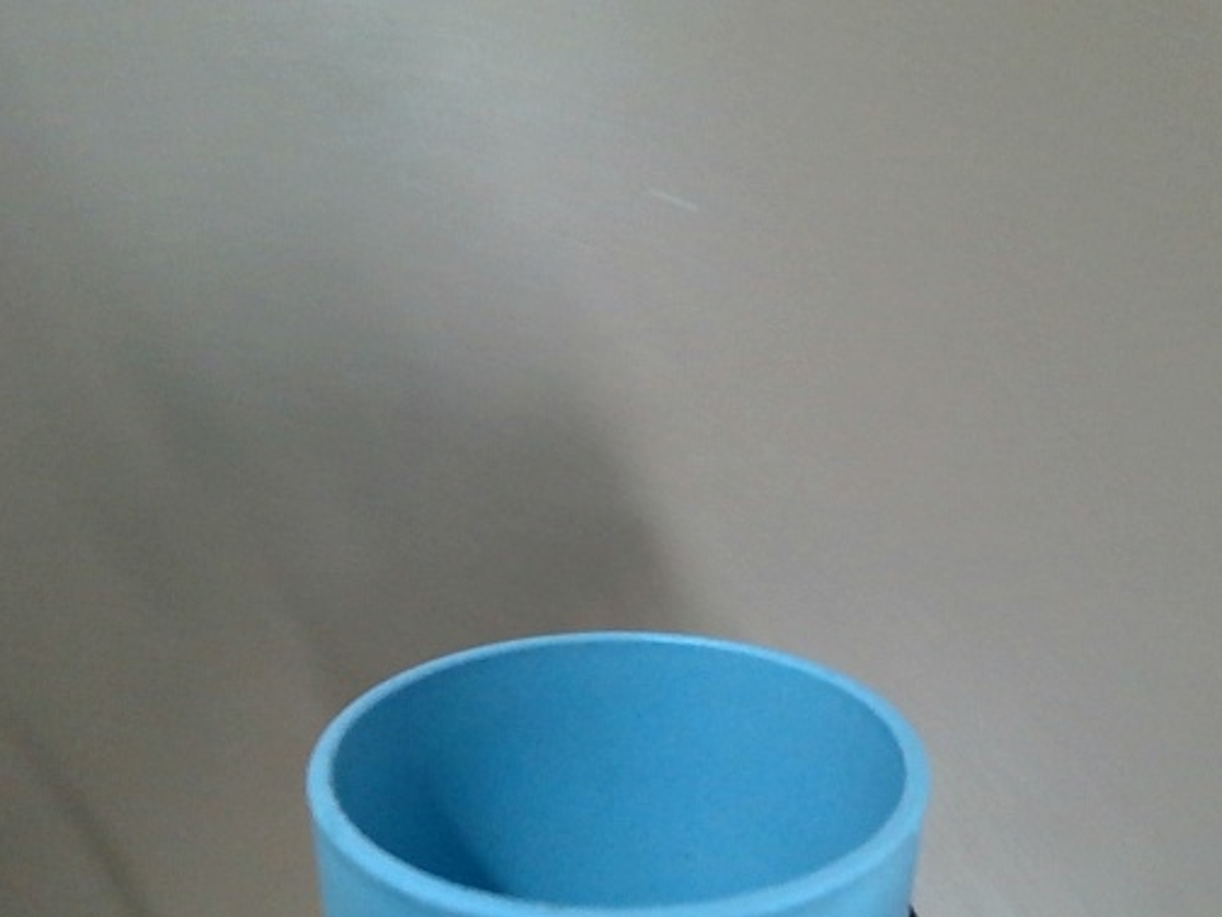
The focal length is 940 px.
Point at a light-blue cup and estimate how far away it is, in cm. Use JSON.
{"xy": [619, 859], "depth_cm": 17.0}
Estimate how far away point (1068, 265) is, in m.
0.268
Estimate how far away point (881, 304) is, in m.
0.266
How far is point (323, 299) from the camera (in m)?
0.262
